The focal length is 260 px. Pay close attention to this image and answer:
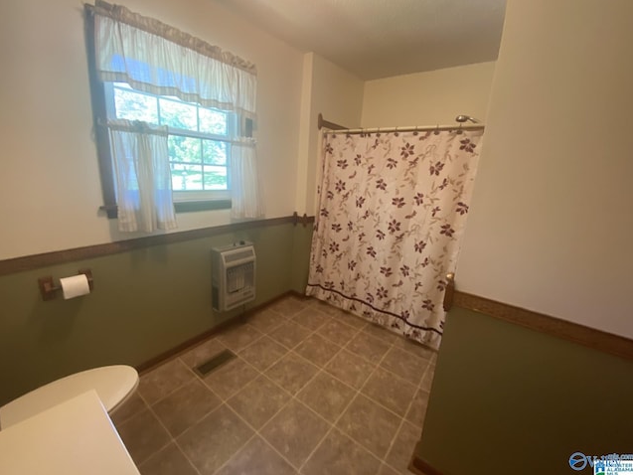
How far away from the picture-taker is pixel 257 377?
172cm

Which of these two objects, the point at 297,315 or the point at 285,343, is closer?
the point at 285,343

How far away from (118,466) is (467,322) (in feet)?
3.74

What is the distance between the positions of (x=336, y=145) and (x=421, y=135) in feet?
2.54

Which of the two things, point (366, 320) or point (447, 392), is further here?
point (366, 320)

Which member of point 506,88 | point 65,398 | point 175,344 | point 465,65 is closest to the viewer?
point 506,88

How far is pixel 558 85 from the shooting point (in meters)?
0.80

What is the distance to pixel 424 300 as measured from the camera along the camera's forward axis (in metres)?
2.10

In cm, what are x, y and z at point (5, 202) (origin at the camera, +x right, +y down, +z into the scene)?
(-133, -15, 110)

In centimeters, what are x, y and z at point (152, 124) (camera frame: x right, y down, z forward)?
(-90, -62, 141)

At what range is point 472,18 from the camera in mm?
1626

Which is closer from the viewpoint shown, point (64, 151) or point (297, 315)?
point (64, 151)

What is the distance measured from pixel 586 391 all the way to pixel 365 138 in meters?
1.99

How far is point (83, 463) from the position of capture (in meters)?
0.52

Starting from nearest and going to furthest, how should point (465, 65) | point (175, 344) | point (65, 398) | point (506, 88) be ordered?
1. point (506, 88)
2. point (65, 398)
3. point (175, 344)
4. point (465, 65)

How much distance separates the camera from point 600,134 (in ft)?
2.50

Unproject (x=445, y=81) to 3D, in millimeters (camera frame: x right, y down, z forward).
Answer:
(1198, -1441, 2403)

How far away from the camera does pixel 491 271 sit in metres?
0.98

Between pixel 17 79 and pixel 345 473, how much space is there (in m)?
2.22

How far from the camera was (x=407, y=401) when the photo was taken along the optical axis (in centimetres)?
161

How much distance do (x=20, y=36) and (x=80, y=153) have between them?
1.52 ft

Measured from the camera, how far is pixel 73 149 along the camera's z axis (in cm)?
124

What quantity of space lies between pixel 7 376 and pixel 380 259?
235cm
